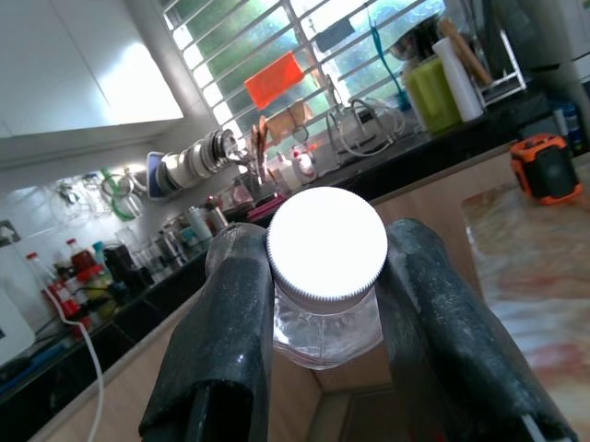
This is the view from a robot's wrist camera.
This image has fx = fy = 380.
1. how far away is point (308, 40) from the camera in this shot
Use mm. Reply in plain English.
From the lens, point (308, 40) is about 1573 millimetres away.
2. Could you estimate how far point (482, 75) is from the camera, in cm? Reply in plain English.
Point (482, 75) has a depth from the camera of 97.7 centimetres.
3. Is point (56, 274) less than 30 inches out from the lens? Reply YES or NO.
NO
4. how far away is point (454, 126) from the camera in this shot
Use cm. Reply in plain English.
The distance from the camera to point (454, 126) is 102.7 centimetres.
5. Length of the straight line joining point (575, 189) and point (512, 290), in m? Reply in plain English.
Straight-line distance, point (575, 189) to point (512, 290): 0.252 metres.
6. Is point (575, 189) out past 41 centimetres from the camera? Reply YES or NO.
YES
